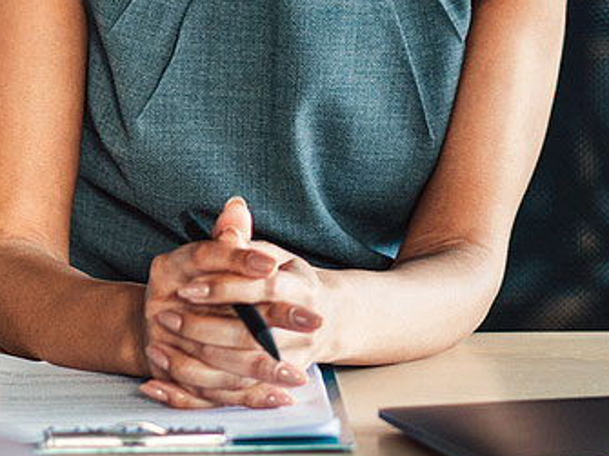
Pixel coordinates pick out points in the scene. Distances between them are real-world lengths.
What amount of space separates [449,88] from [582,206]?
7.6 inches

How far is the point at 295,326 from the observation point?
110 centimetres

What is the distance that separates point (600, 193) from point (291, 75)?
339 millimetres

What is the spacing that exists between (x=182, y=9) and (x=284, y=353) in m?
0.50

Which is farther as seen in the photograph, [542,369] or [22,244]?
[22,244]

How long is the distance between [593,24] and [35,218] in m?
0.58

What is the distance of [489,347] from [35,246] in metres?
0.41

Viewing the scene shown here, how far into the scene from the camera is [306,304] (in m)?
1.11

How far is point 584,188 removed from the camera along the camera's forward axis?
5.21ft

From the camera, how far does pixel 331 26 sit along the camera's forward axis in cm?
150

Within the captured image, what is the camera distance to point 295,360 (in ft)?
3.65

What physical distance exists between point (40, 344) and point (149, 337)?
148 millimetres

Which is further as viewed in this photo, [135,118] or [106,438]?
[135,118]

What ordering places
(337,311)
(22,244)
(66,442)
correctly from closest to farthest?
(66,442)
(337,311)
(22,244)

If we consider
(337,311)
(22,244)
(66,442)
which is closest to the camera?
(66,442)

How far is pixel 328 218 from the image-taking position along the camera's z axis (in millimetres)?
1480

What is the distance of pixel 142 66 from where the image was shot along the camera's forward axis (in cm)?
148

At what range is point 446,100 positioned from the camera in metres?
1.51

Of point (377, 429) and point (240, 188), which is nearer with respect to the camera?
point (377, 429)

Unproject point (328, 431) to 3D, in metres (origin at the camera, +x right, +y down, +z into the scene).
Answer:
(0.01, 0.12, 0.95)

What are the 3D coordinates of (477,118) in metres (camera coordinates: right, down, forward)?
(0.16, -0.10, 1.46)

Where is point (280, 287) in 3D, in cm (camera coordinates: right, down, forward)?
(-2, 4, 110)

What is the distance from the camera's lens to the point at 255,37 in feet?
4.94
